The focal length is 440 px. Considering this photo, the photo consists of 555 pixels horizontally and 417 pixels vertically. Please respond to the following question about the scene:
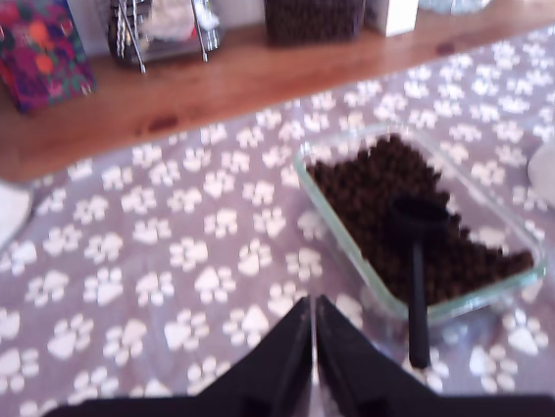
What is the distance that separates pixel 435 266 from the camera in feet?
0.996

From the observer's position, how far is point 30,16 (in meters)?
0.501

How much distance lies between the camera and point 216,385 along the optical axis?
84mm

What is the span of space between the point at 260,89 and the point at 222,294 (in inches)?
12.54

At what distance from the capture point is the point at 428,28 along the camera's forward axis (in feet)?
2.236

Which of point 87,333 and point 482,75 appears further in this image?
point 482,75

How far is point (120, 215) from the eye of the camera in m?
0.416

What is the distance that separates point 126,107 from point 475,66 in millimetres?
455

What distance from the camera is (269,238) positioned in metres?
0.384

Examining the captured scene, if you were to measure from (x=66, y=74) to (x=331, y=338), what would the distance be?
0.564 m

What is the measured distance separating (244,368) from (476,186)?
290 mm

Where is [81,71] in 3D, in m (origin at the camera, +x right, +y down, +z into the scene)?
(-0.243, -0.171, 0.568)

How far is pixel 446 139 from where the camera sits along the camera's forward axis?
0.474 metres

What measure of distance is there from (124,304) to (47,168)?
21.3 centimetres

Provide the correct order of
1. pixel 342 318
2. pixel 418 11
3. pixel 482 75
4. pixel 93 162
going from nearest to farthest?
1. pixel 342 318
2. pixel 93 162
3. pixel 482 75
4. pixel 418 11

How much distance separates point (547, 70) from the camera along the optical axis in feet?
1.856

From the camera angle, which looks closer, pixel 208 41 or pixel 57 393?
pixel 57 393

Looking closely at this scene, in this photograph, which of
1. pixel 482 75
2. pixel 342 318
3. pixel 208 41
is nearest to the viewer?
pixel 342 318

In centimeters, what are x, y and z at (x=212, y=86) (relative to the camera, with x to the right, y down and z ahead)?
(-8.5, -15.8, 58.5)

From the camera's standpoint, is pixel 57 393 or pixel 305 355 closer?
pixel 305 355

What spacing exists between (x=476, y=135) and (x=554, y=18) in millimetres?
382

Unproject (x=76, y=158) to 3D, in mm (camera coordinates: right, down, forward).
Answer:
(-213, -53, 485)

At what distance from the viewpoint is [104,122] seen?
536mm
